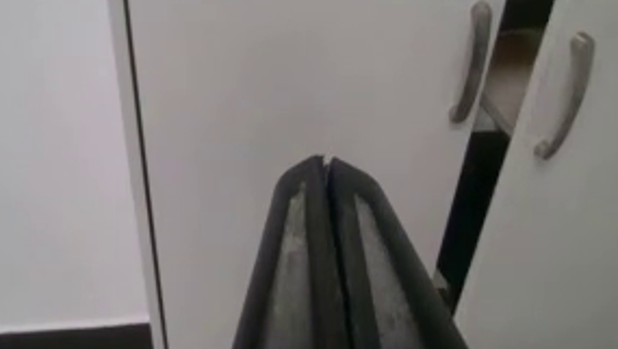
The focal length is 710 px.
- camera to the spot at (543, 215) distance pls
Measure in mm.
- Its depth is about 598 mm.
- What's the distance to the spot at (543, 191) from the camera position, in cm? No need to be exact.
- Roughly 58 cm.
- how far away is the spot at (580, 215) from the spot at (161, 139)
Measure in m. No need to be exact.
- Roughly 0.36 m.
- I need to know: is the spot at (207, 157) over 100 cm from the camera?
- nope
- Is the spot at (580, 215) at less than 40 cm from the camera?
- nope
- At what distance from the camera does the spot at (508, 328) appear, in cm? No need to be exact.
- 70 cm, roughly.
